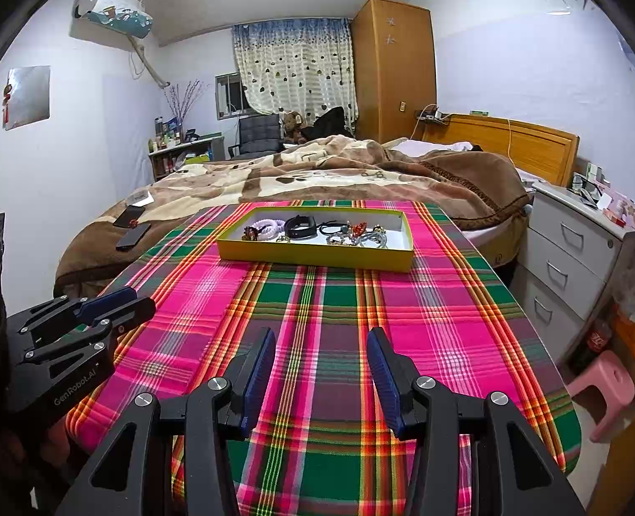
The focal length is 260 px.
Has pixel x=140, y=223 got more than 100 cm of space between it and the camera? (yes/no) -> no
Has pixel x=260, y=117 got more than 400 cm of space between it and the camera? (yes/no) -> no
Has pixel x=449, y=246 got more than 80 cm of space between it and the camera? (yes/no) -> no
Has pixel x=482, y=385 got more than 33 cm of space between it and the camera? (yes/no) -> no
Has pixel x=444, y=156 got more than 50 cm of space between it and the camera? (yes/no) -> yes
